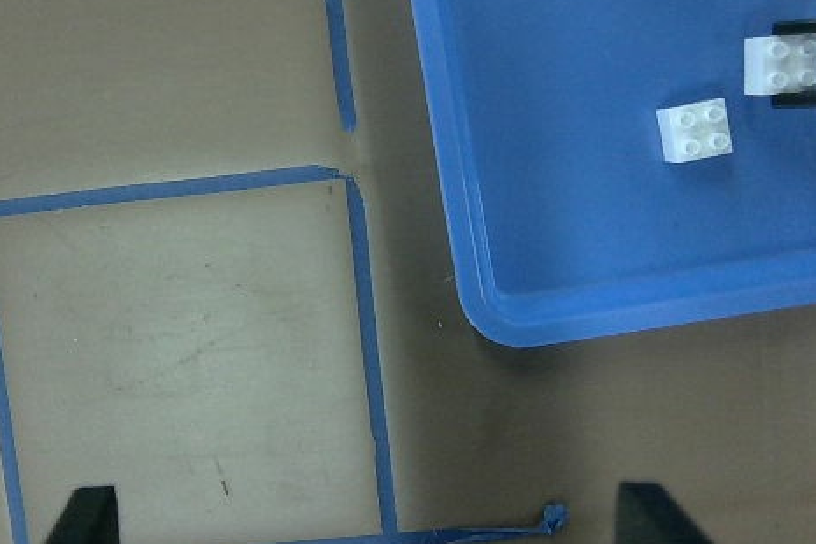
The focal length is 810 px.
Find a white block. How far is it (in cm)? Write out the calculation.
Position in the image: (692, 128)
Opposite edges: (662, 137), (728, 125)
Size in pixels = √((728 − 662)² + (137 − 125)²) = 67 px
True size ≈ 3.7 cm
Distance from the camera = focal length × true size / size in pixels = 810 × 3.7 / 67 = 44.7 cm
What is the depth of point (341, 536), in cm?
52.1
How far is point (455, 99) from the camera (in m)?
0.490
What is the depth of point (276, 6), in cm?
49.5
